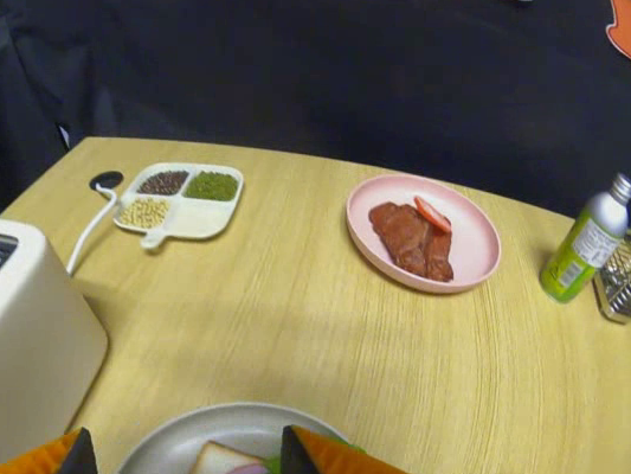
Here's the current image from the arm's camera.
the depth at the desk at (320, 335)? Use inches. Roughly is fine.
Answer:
Estimated at 14 inches.
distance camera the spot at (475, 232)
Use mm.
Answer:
Maybe 503 millimetres.
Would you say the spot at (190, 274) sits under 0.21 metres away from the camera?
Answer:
No.
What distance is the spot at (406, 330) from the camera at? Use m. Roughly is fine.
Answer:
Roughly 0.38 metres from the viewpoint.
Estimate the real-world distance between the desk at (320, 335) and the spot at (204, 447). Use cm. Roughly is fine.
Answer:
The distance is about 16 centimetres.
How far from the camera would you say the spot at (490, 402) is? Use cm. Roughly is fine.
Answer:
Estimated at 32 centimetres.
